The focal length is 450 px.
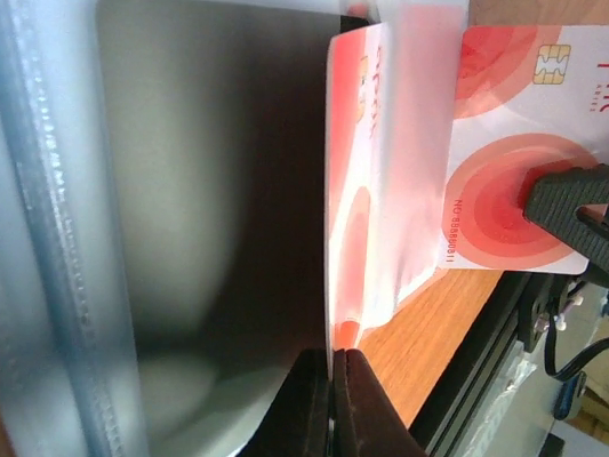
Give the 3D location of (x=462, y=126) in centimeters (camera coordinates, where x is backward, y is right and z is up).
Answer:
(-13.7, 4.9, 3.2)

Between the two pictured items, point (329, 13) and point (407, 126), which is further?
point (407, 126)

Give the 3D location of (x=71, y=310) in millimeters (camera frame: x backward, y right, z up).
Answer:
(-67, -34, -12)

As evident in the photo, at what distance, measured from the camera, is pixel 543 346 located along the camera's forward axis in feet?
1.263

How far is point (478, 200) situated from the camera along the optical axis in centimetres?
14.8

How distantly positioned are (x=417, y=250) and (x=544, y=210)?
4.5 centimetres

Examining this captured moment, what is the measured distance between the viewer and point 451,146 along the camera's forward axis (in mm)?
140

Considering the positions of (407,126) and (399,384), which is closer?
(407,126)

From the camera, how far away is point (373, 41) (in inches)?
3.59

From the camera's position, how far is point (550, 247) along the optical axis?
15.4cm

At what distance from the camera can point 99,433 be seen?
0.256 feet

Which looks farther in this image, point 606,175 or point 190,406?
point 606,175

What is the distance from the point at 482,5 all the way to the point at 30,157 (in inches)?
5.65

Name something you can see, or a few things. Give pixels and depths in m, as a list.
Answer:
- card (554, 155): 0.139 m
- translucent pocket (417, 166): 0.126 m

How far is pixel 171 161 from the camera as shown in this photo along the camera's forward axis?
6.8cm

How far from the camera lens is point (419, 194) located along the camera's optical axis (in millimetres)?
132

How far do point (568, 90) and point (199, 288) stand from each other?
121mm
